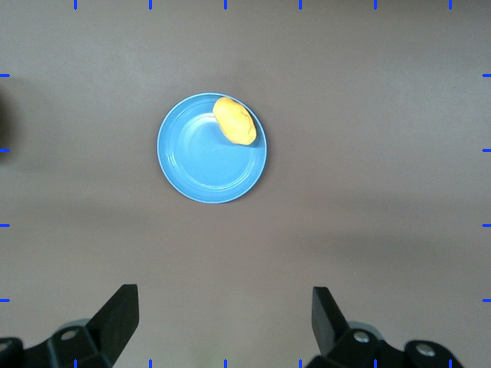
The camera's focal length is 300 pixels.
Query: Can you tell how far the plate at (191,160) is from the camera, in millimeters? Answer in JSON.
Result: {"result_mm": 562}
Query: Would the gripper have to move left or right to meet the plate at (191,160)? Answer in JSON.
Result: {"result": "left"}
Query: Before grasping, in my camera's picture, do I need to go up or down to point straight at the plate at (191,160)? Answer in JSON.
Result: {"result": "up"}
